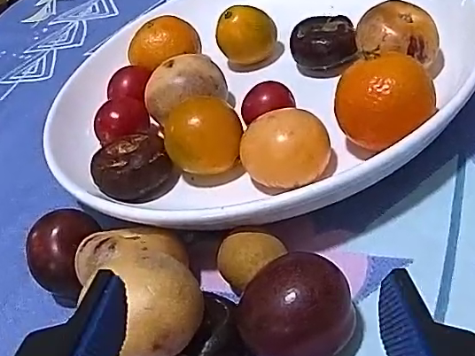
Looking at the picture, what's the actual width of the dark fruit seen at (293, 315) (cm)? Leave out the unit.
3.9
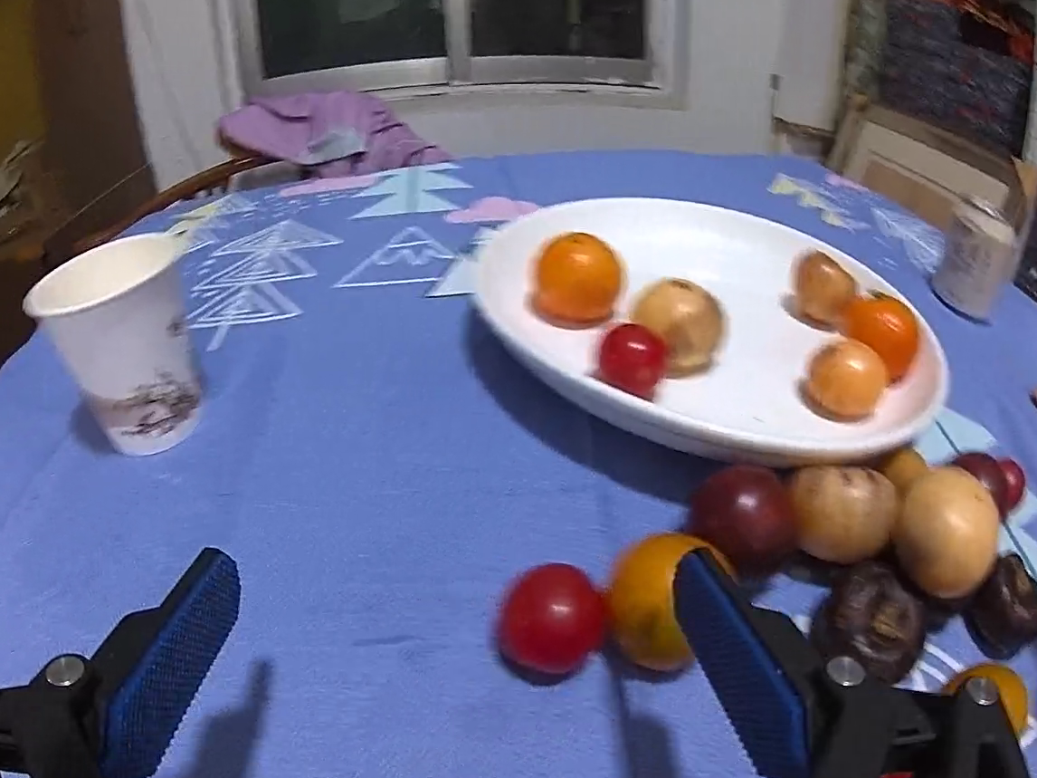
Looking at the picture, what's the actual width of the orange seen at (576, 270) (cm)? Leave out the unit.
4.2
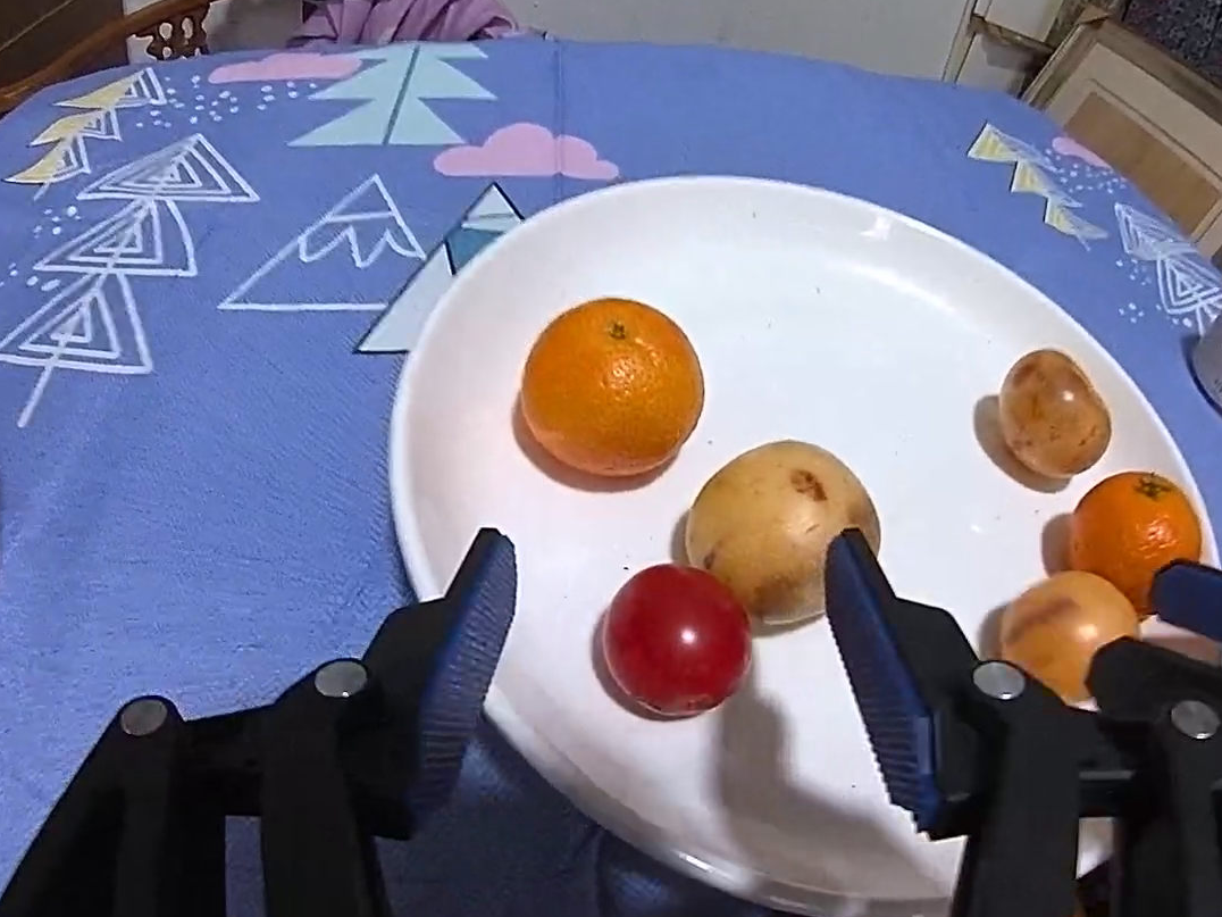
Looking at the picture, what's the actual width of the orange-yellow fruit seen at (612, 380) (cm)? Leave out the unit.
4.5
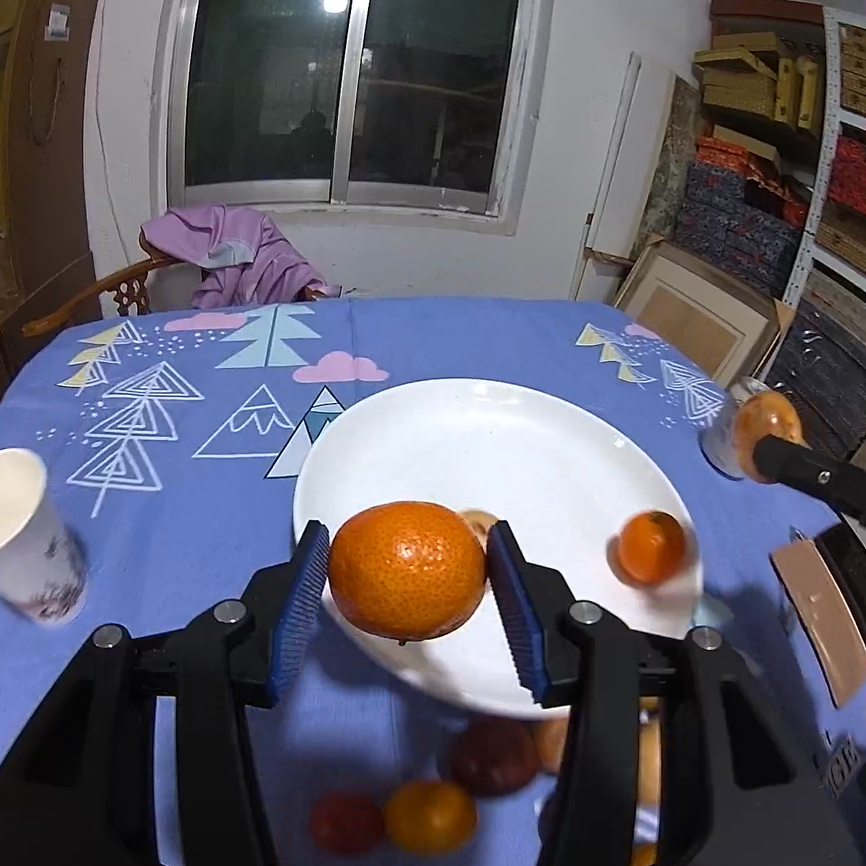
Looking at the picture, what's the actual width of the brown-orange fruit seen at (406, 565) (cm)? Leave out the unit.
4.2
